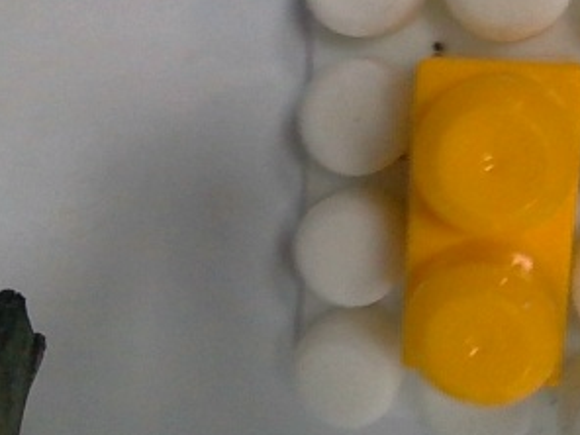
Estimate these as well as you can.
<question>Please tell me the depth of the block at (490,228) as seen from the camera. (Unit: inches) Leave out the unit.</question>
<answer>5.4</answer>
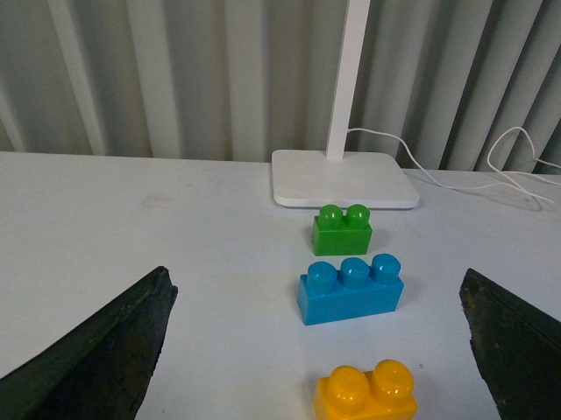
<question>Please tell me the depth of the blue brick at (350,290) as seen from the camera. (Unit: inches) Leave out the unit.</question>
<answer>12.5</answer>
